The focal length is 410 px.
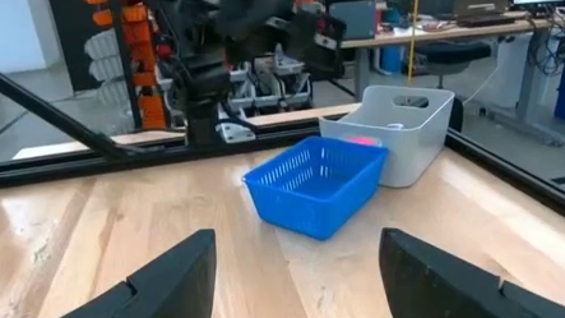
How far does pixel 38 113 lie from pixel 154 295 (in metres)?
0.620

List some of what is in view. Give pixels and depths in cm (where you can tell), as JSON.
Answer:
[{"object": "clear box", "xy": [401, 128]}, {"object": "blue tray", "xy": [318, 183], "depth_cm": 55.0}]

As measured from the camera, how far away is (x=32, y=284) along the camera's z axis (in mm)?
388

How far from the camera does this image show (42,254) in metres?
0.433

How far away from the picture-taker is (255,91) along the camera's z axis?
93.07 inches

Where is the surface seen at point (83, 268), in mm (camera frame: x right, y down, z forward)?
(-206, 113, 408)

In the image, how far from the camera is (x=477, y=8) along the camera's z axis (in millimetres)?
2670

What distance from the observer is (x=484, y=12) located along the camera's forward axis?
266.9 cm

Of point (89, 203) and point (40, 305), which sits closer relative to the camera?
point (40, 305)

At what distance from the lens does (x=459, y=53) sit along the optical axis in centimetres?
294.5

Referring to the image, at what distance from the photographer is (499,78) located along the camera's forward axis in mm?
3101

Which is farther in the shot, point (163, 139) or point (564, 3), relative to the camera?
point (564, 3)

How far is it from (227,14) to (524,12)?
9.036 feet

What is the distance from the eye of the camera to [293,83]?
2380 millimetres

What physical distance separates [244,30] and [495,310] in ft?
1.245

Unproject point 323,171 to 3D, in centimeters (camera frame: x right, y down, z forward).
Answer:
(5.4, 1.8, 56.3)

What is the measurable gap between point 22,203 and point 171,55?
30.2cm
